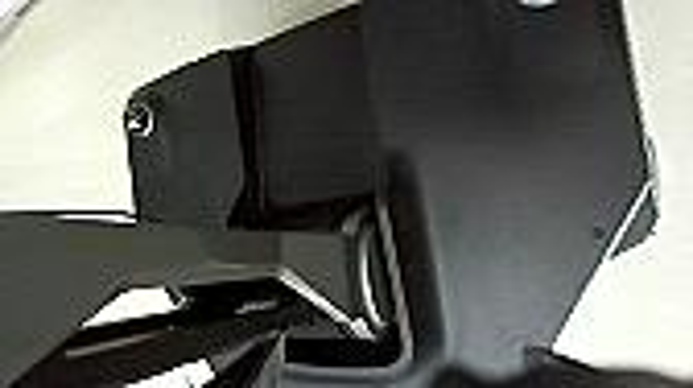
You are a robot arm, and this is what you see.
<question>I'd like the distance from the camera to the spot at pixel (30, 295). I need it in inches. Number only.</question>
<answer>6.2</answer>
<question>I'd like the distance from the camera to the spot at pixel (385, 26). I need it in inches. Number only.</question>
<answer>15.6</answer>
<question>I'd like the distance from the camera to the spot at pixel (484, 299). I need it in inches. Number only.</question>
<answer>14.2</answer>
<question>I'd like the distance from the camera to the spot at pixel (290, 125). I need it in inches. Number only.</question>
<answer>19.3</answer>
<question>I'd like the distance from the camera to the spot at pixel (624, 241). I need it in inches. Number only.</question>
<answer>14.8</answer>
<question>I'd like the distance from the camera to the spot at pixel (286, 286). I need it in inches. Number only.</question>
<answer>12.9</answer>
